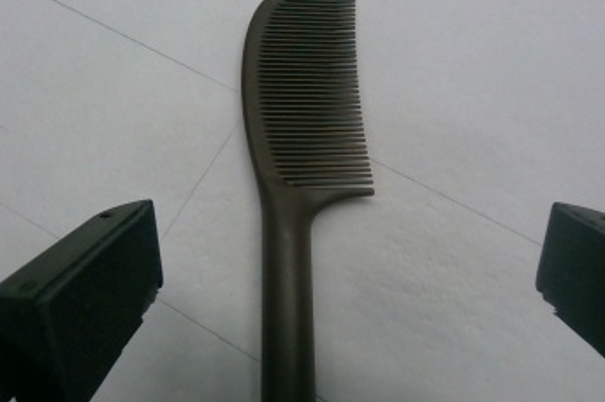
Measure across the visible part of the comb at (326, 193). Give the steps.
True size ≈ 4.7 cm
Endpoints: (260, 198), (374, 191)
Size in the image = √((374 − 260)² + (198 − 191)²) = 114 px
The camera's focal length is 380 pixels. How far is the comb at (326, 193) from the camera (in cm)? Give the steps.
Distance = focal length × true size / size in the image = 380 × 4.7 / 114 = 15.7 cm
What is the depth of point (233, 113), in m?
0.170
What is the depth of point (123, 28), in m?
0.181
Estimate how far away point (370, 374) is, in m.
0.144
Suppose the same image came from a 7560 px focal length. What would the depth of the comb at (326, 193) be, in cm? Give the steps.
Distance = focal length × true size / size in the image = 7560 × 4.7 / 114 = 311.7 cm
